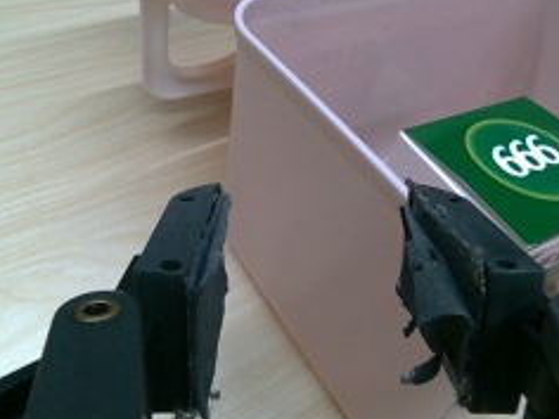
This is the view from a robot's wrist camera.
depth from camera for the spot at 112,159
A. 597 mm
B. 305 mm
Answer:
B.
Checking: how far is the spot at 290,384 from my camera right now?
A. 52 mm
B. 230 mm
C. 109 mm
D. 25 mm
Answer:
B.
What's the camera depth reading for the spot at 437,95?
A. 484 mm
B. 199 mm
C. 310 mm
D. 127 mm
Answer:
C.
